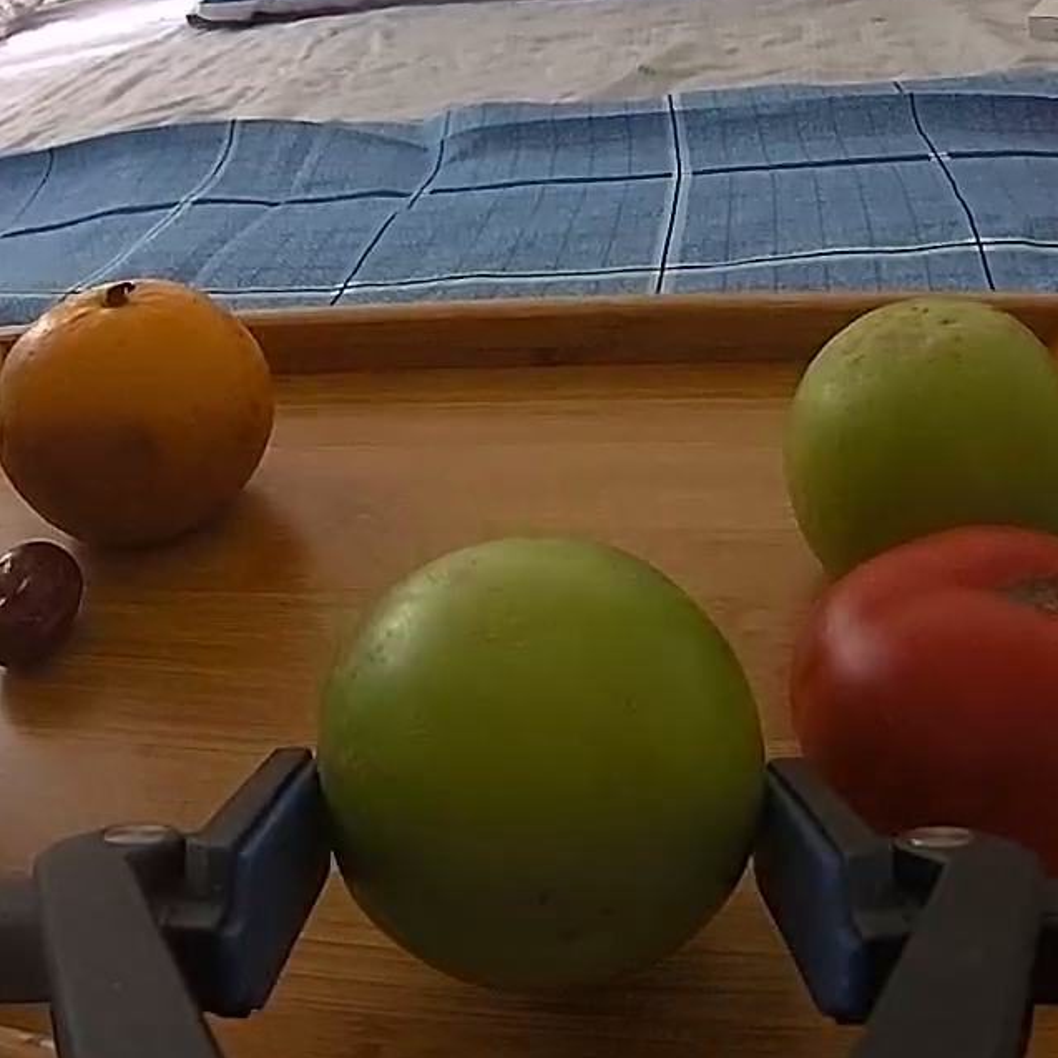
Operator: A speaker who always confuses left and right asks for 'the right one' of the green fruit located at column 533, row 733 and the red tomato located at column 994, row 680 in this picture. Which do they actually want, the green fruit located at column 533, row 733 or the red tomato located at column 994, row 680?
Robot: the green fruit
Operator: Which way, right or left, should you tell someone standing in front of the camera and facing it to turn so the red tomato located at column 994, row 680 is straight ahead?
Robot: left
